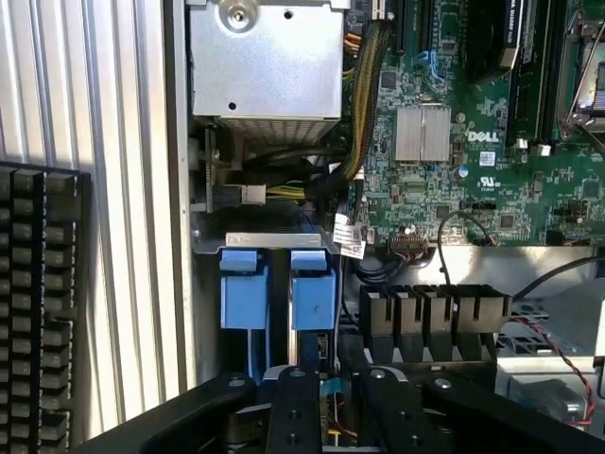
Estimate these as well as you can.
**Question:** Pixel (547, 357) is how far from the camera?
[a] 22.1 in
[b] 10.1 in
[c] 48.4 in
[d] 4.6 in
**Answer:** b

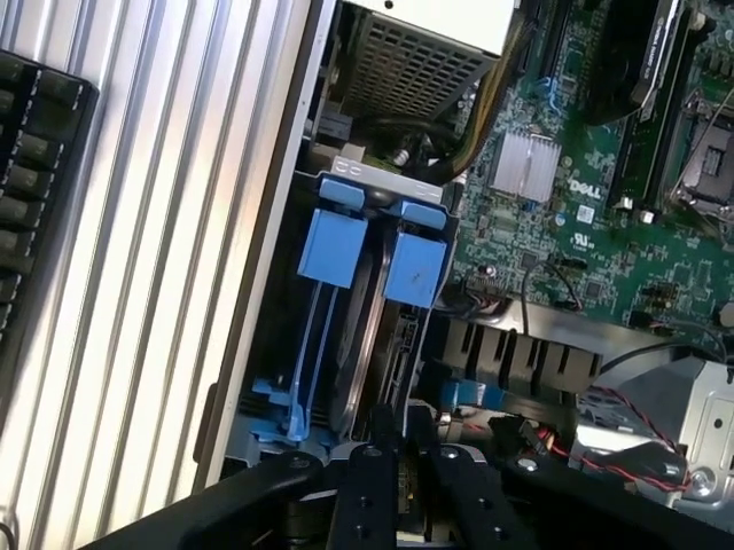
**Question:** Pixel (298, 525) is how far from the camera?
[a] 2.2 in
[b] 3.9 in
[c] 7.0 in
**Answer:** b

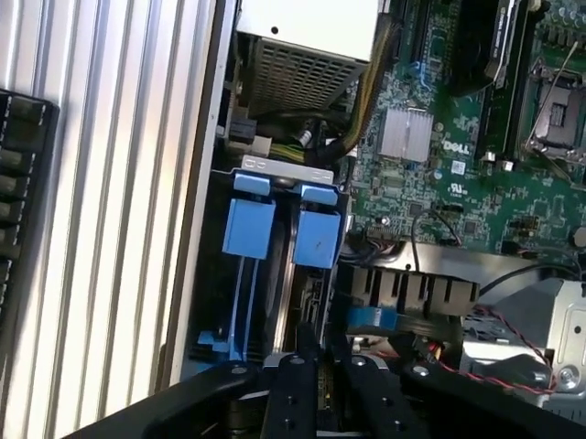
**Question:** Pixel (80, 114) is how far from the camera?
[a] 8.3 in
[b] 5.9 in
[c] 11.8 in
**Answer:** c

